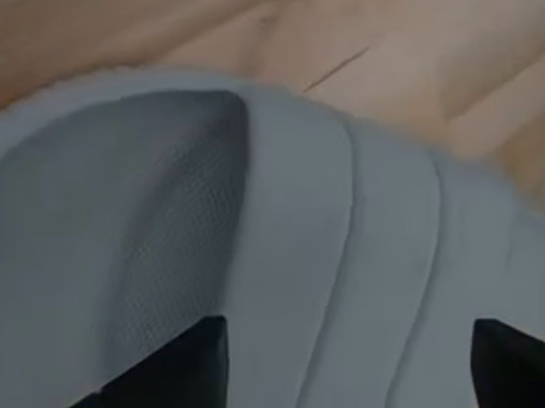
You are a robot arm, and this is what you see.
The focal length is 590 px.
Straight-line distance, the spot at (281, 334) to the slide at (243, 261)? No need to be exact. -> 17mm
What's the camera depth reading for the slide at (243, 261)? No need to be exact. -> 113mm
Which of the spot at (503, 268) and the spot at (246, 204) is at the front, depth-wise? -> the spot at (246, 204)
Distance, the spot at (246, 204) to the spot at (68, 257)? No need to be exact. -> 46mm
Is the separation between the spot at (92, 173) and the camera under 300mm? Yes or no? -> yes
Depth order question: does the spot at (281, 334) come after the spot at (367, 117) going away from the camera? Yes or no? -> no
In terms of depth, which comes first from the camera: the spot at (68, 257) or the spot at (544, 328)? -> the spot at (68, 257)
